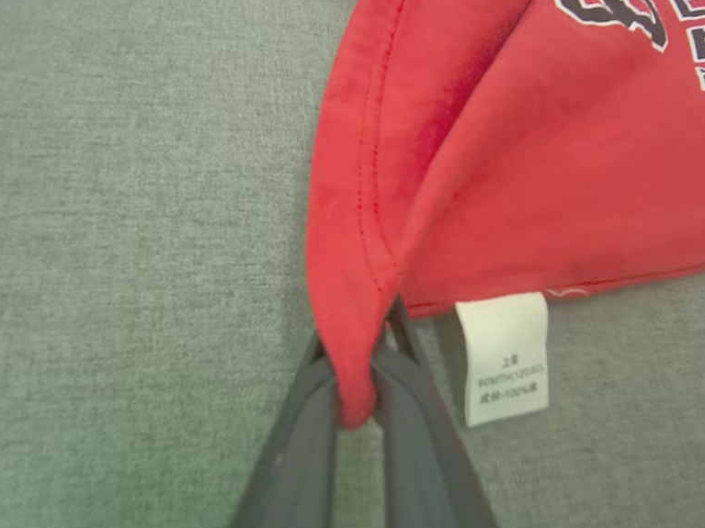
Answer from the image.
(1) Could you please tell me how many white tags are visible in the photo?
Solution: One
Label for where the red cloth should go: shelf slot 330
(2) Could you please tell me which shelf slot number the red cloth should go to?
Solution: The red cloth should go to shelf slot 330.
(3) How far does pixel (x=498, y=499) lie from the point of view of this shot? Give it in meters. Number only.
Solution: 0.106
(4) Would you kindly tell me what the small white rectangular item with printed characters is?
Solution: A clothing label
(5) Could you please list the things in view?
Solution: Red garment, white label, gripper fingers, grey-green fabric surface
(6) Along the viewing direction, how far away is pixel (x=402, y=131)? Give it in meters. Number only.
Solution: 0.152
